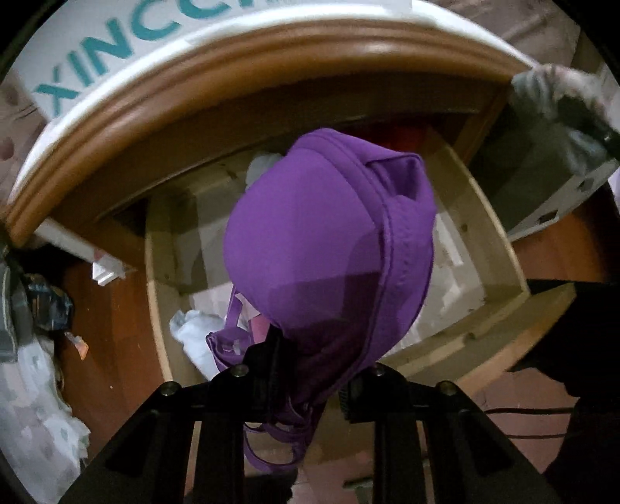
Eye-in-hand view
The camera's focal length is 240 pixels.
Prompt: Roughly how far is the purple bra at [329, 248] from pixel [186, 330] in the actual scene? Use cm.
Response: 17.0 cm.

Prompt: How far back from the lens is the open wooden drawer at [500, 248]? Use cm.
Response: 19.9 cm.

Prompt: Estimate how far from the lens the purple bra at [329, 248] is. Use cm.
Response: 8.5 cm.

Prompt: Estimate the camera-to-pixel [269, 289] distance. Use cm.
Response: 10.0 cm.

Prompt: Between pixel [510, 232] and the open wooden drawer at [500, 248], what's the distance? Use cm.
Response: 17.1 cm.

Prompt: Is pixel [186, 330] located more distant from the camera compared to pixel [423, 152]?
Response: No.

